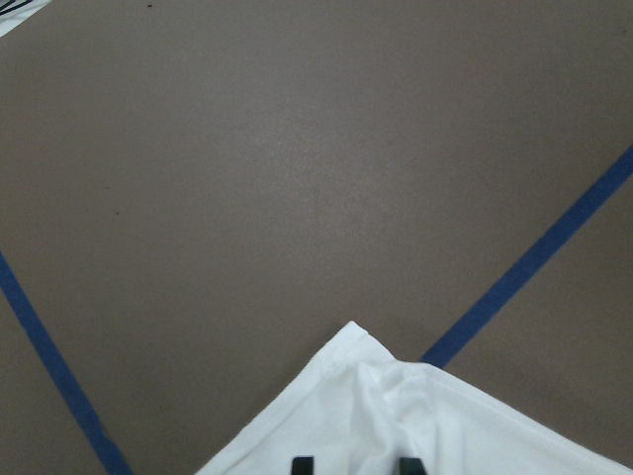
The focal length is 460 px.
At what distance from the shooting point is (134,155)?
0.961 feet

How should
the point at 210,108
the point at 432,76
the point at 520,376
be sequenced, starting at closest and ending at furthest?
the point at 520,376 < the point at 432,76 < the point at 210,108

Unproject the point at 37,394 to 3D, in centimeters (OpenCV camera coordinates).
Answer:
(-14.8, 8.3, 24.0)

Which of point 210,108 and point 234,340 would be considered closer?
point 234,340

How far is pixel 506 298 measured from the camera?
0.22 metres

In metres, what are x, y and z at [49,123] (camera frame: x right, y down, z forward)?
(-0.186, -0.079, 0.317)

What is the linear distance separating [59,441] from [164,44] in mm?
263

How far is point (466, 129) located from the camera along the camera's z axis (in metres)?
0.26

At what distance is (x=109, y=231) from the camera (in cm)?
27.4

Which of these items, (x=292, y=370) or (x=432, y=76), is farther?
(x=432, y=76)

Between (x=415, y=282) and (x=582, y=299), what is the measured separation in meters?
0.08

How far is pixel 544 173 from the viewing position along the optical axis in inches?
9.46

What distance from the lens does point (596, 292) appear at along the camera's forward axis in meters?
0.21

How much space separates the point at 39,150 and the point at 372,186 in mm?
228

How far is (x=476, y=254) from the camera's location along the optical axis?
0.23m

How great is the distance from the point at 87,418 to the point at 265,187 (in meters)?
0.15

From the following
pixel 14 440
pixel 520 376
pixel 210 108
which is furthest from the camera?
pixel 210 108

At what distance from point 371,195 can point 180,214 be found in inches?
4.42

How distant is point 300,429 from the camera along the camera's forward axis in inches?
8.20

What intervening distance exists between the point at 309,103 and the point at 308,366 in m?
0.16

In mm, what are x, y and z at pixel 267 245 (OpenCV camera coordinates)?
(-28, 5, 252)

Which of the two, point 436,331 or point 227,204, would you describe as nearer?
point 436,331

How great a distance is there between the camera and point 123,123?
30.6cm
